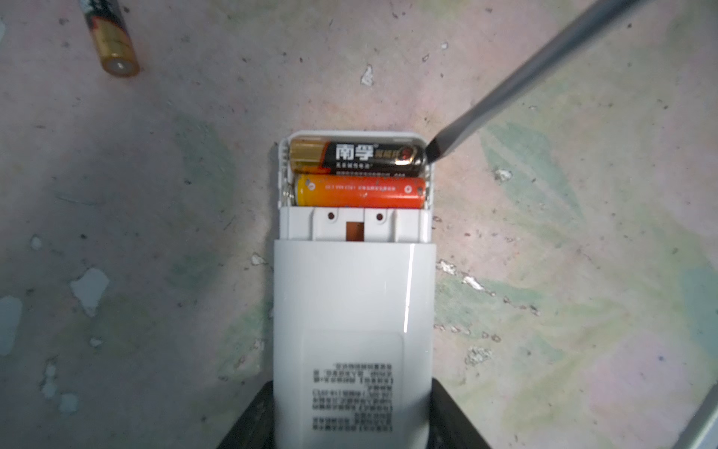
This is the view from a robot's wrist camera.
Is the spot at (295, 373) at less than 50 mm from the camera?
No.
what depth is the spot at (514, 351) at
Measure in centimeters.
The camera is 10.1 cm from the spot at (514, 351).
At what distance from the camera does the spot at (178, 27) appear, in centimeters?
It's roughly 9.3 cm from the lens.
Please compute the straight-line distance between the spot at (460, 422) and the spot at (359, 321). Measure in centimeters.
My estimate is 3.8 cm.
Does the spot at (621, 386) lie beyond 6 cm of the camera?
Yes.
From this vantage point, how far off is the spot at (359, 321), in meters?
0.079 m or so.
